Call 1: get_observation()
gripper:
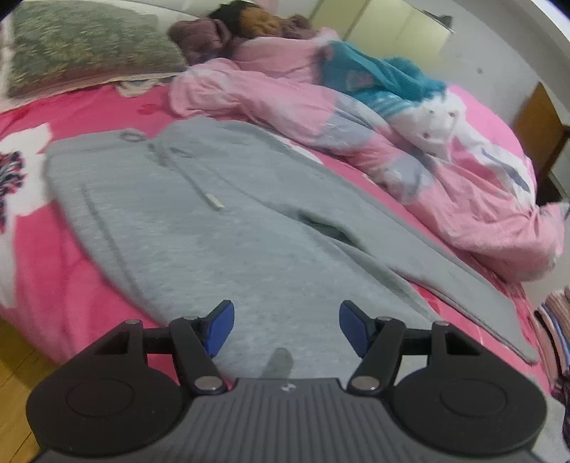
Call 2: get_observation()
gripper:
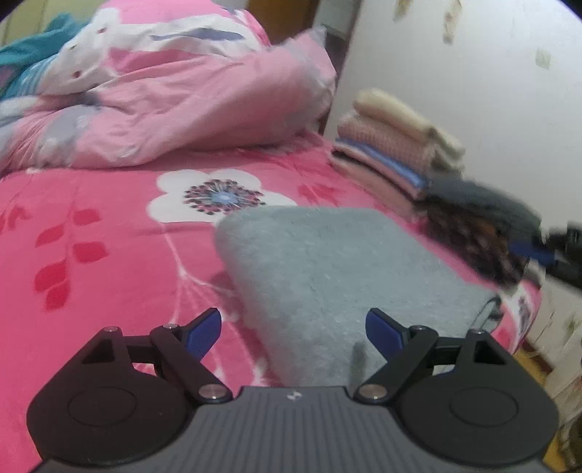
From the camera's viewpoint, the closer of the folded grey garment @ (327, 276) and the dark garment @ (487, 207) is the folded grey garment.
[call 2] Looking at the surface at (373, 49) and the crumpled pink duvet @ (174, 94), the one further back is the surface at (373, 49).
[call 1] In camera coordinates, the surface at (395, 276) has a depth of 12 inches.
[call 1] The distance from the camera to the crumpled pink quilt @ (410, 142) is 29 inches.
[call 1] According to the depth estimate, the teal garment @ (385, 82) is 27 inches from the camera.
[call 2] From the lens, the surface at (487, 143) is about 42 inches away.
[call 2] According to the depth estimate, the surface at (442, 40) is 42 inches from the camera.
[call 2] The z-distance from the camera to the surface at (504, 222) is 15 inches.
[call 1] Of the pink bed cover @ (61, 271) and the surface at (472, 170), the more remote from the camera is the surface at (472, 170).
